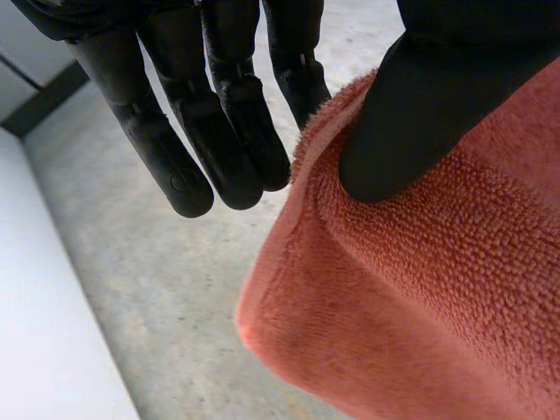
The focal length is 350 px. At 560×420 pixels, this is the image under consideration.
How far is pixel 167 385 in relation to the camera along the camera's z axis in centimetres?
114.8

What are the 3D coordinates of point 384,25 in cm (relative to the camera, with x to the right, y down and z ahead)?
(45.0, -79.7, 148.9)

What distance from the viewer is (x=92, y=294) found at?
4.563 feet

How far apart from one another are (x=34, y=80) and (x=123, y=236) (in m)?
1.167

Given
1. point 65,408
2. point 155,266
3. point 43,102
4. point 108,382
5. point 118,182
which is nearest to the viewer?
point 65,408

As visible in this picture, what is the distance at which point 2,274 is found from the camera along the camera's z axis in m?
1.142

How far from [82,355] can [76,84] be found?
5.178 ft

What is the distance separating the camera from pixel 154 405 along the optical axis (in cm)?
113.5

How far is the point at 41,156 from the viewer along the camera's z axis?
187.4 centimetres

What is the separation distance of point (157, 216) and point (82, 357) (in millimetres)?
578

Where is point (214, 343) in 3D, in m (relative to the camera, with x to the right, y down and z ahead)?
(-0.219, 0.448, 1.157)

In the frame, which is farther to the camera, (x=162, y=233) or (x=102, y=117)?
(x=102, y=117)

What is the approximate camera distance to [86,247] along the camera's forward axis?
1505 millimetres

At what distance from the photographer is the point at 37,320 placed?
111.3 cm

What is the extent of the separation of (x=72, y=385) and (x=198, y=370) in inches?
14.57

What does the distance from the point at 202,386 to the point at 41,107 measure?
71.36 inches

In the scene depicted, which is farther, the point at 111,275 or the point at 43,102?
the point at 43,102

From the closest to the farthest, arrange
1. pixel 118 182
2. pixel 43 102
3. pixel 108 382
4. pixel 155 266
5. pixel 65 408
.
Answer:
pixel 65 408 < pixel 108 382 < pixel 155 266 < pixel 118 182 < pixel 43 102

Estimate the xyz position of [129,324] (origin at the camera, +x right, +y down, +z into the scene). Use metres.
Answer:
(-0.560, 0.426, 1.284)

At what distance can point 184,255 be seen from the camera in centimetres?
133.3

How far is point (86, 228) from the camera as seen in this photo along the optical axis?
1.552 metres

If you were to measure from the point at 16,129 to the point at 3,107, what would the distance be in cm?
12.5

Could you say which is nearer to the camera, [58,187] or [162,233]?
[162,233]
